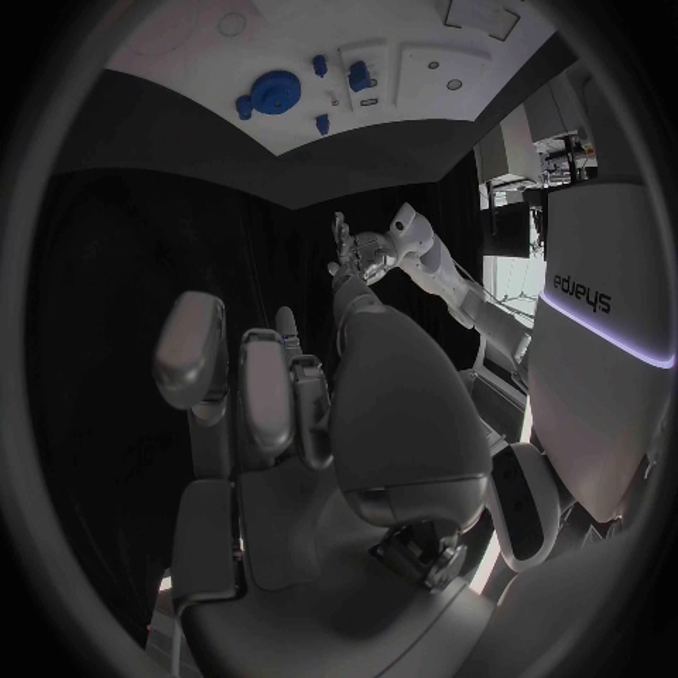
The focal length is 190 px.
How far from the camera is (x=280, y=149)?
274 mm

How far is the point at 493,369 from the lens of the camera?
263.0cm

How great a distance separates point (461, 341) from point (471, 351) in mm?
149

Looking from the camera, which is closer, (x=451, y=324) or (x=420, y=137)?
(x=420, y=137)

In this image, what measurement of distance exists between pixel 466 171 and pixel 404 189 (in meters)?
0.62

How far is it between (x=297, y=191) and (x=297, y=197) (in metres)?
0.06

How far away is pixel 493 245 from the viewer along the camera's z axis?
3.780 ft

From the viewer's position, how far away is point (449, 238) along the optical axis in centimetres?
125.6

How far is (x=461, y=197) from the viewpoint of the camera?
1148 millimetres

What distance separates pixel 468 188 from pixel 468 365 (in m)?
1.21

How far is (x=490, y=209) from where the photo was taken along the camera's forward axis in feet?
3.55

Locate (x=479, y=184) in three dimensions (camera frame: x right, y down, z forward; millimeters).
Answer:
(1193, -1021, 1093)

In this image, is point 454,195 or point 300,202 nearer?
point 300,202

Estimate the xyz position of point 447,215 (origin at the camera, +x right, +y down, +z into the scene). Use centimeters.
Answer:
(86.8, -76.5, 120.1)

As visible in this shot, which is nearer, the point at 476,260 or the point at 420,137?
the point at 420,137

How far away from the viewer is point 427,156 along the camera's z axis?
368 millimetres

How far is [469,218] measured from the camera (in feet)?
3.91
